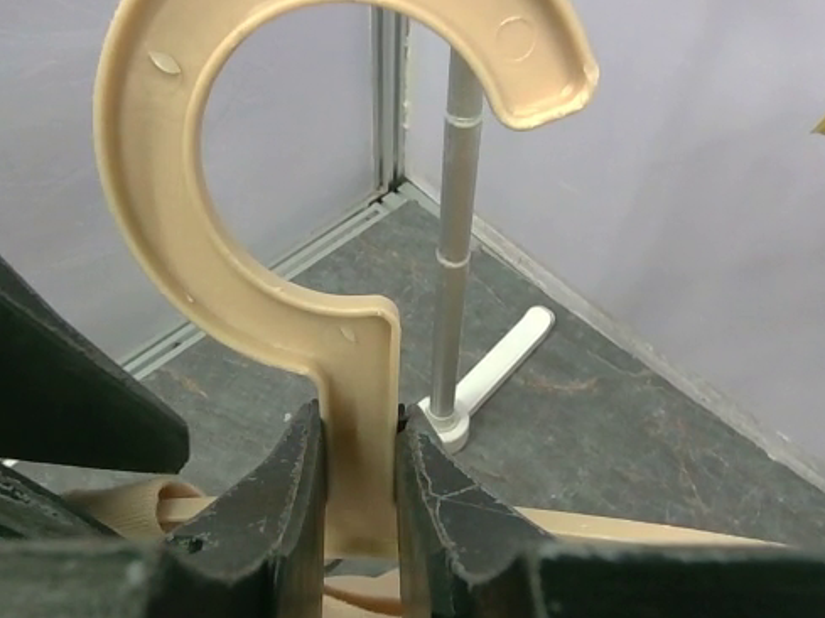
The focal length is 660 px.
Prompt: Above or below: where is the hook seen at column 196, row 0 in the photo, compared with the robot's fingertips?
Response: above

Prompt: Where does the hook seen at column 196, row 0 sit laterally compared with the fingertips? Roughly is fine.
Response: left: 2 cm

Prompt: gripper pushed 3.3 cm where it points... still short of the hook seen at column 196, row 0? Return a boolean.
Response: false

